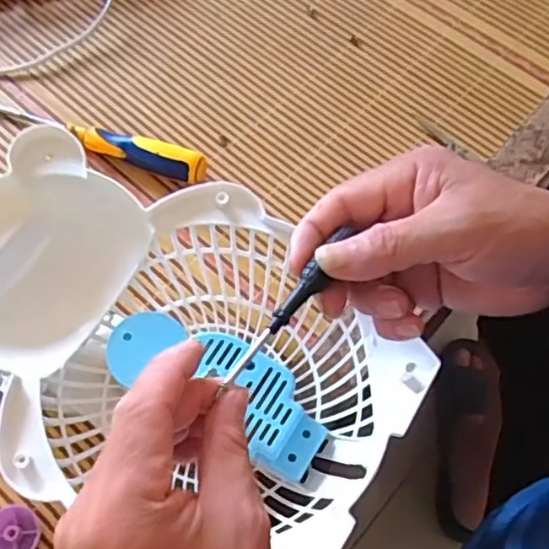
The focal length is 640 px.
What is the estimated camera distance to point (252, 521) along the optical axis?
25.2 cm

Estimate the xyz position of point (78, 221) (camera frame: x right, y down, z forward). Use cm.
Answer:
(-13.5, -3.6, 43.7)

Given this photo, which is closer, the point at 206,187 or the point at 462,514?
the point at 206,187

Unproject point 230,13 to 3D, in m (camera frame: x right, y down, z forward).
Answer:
(-0.044, -0.257, 0.644)

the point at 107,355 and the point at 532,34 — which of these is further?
the point at 532,34

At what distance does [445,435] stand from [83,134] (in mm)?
619

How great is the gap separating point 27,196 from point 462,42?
0.428 meters

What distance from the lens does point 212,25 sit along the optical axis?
636mm

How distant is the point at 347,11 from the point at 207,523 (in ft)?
1.783

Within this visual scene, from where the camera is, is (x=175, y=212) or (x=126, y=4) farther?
(x=126, y=4)

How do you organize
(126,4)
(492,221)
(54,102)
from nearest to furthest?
(492,221)
(54,102)
(126,4)

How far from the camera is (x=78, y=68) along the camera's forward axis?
592 millimetres

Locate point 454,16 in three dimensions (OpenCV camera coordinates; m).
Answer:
(0.174, -0.249, 0.637)

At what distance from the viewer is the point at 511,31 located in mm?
623

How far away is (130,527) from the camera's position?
0.723 feet

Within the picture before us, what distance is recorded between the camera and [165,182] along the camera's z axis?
21.09 inches

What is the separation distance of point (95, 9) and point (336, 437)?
0.472 meters

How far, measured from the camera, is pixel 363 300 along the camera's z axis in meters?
0.338

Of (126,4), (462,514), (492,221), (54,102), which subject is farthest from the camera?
(462,514)

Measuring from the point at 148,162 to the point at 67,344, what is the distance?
177 mm

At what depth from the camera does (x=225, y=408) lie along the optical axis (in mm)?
291

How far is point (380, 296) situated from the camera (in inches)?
13.13

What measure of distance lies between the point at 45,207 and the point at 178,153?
0.127m
